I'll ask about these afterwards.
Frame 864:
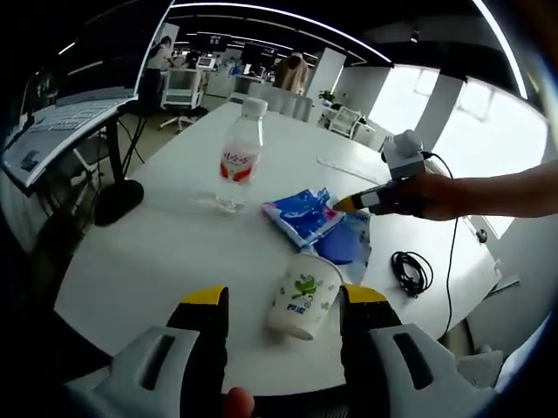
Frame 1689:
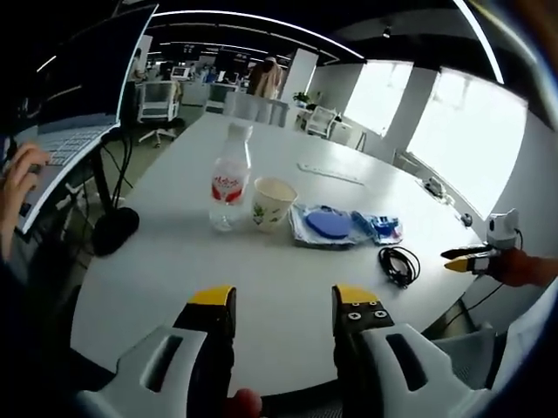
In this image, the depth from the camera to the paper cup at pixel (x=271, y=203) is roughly 279 millimetres.
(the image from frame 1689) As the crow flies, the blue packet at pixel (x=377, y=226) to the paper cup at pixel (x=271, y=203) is 291 millimetres.
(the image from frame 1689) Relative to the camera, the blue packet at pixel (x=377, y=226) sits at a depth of 416 millimetres.
